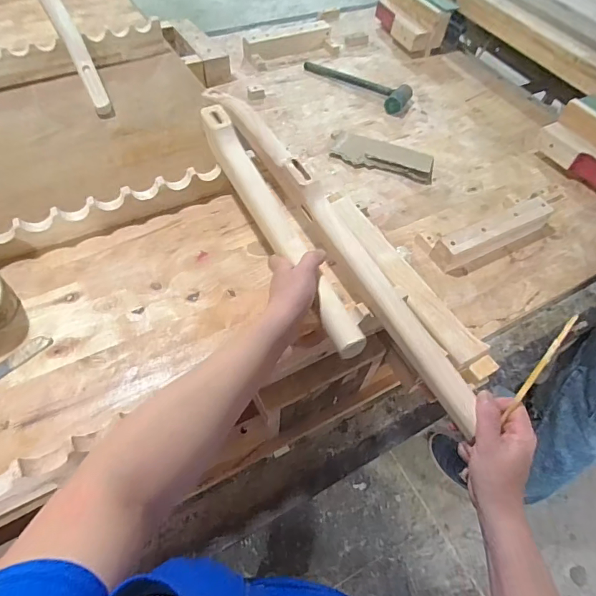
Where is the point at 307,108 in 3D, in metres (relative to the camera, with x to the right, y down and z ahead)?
(0.026, -0.502, 1.110)

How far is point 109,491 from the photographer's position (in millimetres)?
299

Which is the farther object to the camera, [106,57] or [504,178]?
[504,178]

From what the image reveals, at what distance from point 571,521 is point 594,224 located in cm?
95.7

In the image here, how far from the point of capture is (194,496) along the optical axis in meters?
0.609

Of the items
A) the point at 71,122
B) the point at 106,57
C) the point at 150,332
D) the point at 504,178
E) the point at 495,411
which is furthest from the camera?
the point at 504,178

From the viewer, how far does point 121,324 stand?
546mm

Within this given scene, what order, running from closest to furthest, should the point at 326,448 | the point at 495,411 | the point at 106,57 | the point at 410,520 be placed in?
1. the point at 495,411
2. the point at 326,448
3. the point at 106,57
4. the point at 410,520

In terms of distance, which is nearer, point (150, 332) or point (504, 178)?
point (150, 332)

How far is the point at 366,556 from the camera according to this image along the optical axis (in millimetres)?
1233

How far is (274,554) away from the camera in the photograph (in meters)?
1.245

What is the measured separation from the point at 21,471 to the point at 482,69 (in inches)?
56.99

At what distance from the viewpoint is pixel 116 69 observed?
2.950ft

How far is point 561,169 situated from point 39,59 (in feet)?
3.779

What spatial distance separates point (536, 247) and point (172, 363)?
0.767 m

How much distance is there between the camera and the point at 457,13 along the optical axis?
1.262m

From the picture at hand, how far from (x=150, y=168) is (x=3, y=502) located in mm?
557

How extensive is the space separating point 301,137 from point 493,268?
542 millimetres

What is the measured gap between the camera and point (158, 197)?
631 millimetres

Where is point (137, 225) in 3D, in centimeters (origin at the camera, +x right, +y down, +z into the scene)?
(-24.5, -11.1, 63.9)

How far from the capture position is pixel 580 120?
94.9 centimetres

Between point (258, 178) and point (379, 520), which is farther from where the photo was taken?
point (379, 520)

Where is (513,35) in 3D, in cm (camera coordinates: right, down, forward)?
(57.8, -70.5, 112.5)
